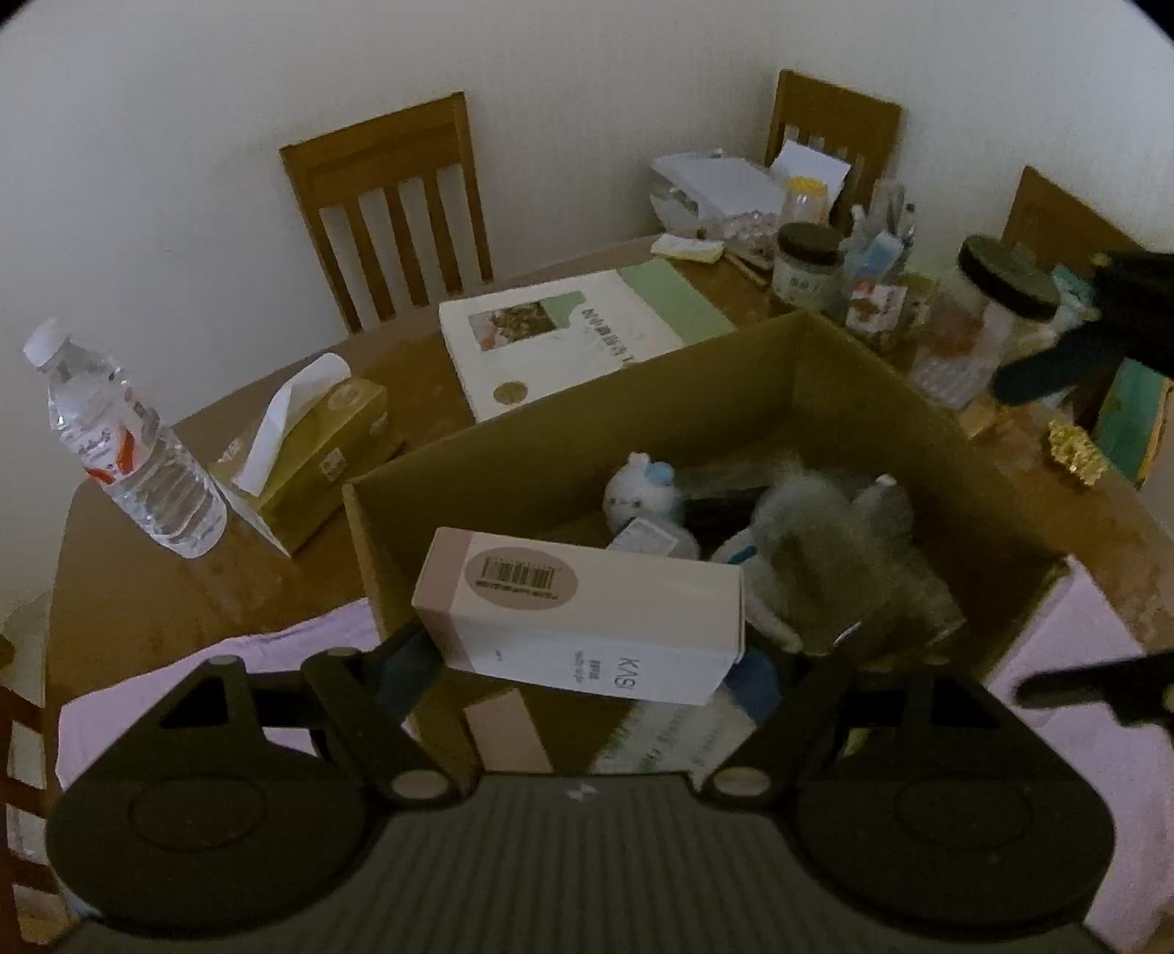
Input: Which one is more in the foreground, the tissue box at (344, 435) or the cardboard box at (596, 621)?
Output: The cardboard box
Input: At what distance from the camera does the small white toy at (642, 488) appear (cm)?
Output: Approximately 29.8cm
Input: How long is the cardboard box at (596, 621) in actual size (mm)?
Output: Approximately 79mm
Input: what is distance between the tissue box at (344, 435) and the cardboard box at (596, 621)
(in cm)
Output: Approximately 29.2cm
